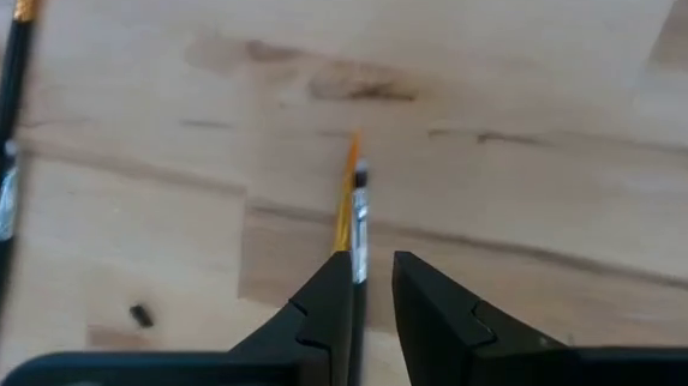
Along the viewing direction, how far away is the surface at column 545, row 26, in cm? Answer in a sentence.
The distance between the lens and the surface at column 545, row 26 is 9.7 centimeters.
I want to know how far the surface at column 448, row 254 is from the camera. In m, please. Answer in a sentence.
From the lens, the surface at column 448, row 254 is about 0.121 meters away.
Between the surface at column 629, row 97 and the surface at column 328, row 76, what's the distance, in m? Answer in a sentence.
The distance of the surface at column 629, row 97 from the surface at column 328, row 76 is about 0.078 meters.
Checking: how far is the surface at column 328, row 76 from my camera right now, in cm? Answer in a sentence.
Measured from the camera, the surface at column 328, row 76 is 10.9 centimeters away.
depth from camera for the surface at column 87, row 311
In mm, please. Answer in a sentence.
The surface at column 87, row 311 appears at a camera distance of 153 millimeters.
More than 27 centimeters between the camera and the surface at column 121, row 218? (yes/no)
no
